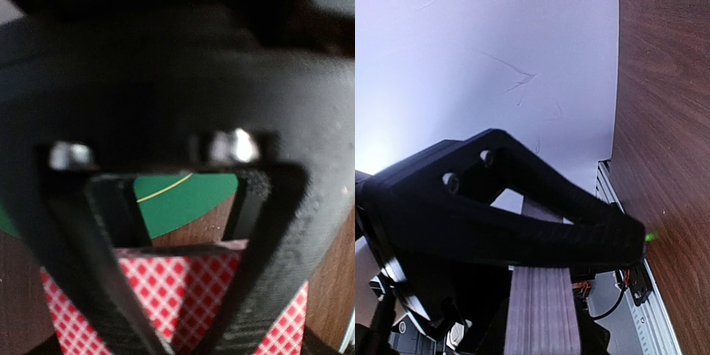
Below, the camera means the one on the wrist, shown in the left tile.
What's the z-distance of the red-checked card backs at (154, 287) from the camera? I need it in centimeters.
5.3 cm
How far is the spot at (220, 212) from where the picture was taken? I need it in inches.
8.8 in
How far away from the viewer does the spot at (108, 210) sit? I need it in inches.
2.8 in
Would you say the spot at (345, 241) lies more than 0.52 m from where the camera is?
nope
